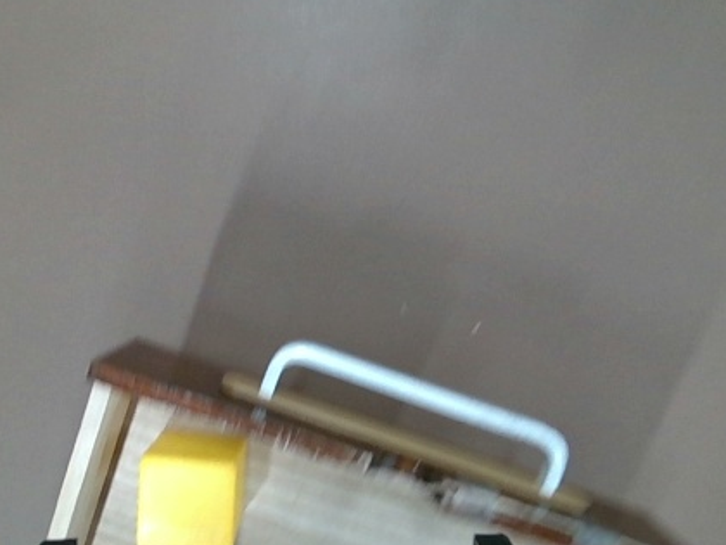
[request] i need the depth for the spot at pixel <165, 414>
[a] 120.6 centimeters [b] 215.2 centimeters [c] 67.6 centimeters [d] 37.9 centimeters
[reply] d
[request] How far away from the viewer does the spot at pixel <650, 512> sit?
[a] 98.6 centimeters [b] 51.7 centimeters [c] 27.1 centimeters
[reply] b
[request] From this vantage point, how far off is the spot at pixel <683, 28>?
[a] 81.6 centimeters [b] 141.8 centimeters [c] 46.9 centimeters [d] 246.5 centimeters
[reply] c
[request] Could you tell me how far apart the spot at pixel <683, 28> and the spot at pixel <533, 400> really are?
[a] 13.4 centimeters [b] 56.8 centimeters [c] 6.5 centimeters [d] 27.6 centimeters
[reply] d
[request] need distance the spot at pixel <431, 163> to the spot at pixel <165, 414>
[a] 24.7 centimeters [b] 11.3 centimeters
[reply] a
